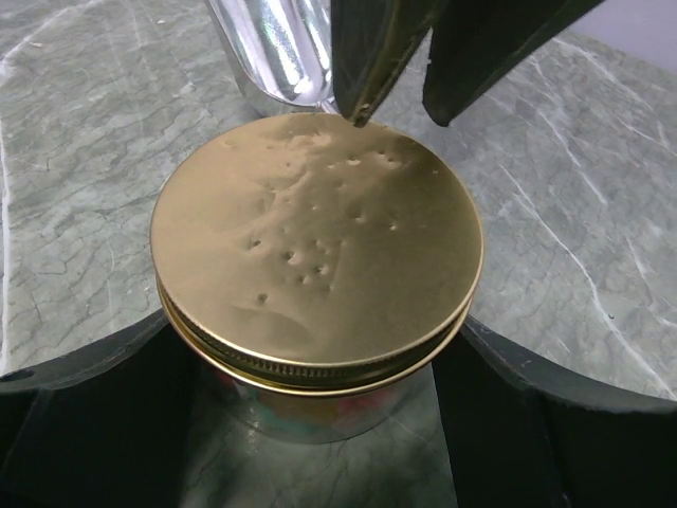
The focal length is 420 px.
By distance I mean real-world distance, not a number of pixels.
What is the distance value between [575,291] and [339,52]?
14.6cm

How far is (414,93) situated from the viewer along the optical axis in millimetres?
261

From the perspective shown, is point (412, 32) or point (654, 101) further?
point (654, 101)

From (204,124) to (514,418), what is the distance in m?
0.20

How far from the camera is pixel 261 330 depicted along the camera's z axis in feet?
0.27

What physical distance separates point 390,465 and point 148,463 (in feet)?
0.24

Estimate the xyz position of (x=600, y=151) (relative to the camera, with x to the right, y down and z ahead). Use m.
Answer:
(0.157, -0.063, 0.244)

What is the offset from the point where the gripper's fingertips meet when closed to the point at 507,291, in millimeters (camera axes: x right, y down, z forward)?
(79, -3, 27)

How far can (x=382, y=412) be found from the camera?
0.13 meters

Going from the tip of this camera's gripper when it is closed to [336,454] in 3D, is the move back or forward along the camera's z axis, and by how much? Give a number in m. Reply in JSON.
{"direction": "back", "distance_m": 0.018}

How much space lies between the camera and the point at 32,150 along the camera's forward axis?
19.8 centimetres

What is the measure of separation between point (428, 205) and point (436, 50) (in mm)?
52

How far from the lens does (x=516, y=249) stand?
0.628 feet

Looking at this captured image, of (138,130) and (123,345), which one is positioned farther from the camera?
(138,130)

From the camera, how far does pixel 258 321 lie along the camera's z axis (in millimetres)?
84

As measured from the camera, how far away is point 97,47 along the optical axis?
0.840 feet

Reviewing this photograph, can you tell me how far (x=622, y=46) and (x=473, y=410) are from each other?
0.38m

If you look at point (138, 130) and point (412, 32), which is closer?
point (412, 32)

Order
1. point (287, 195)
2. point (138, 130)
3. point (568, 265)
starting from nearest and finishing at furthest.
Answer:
point (287, 195)
point (568, 265)
point (138, 130)

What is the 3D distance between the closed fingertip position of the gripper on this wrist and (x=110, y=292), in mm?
81

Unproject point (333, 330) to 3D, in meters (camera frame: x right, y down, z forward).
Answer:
(-0.001, 0.015, 0.084)

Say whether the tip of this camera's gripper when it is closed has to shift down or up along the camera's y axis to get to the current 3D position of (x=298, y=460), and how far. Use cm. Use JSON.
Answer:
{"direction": "down", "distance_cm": 4.6}

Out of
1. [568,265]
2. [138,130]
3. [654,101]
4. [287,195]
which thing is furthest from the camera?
[654,101]

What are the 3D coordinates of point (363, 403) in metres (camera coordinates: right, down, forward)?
(0.006, 0.036, 0.101)

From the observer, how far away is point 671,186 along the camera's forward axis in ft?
0.76

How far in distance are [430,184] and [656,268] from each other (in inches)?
5.98

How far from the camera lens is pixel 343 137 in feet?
0.40
